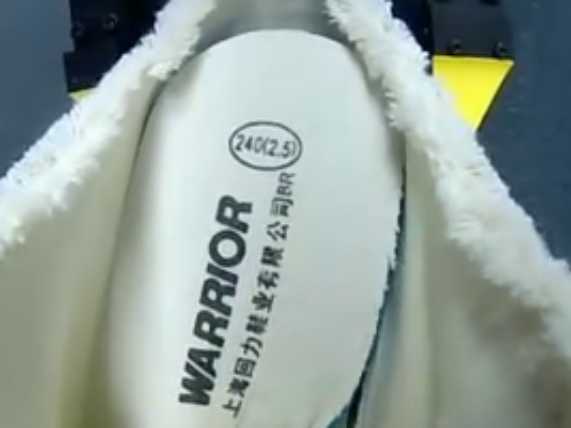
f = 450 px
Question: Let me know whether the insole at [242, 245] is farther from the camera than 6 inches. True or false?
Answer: False

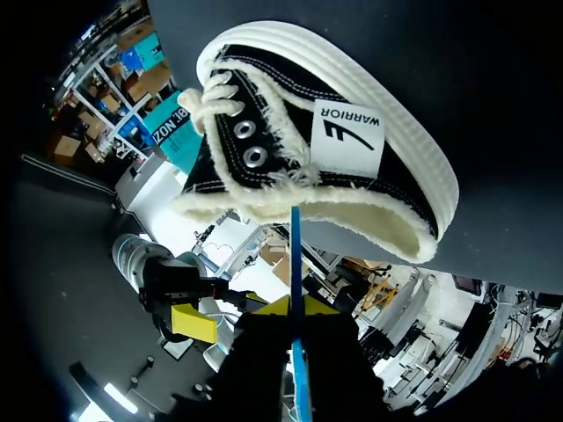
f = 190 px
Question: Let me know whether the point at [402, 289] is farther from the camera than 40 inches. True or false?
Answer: True

